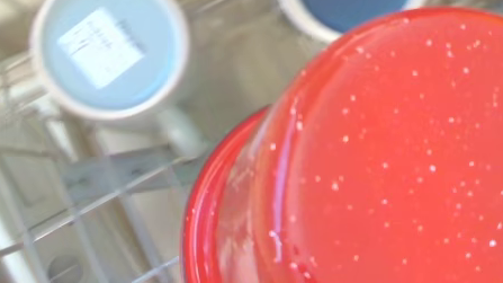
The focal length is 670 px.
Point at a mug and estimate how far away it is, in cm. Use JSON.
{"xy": [110, 45], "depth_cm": 35.4}
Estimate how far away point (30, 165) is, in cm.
65.9
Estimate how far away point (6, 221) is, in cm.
65.3
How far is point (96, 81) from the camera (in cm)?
35.5
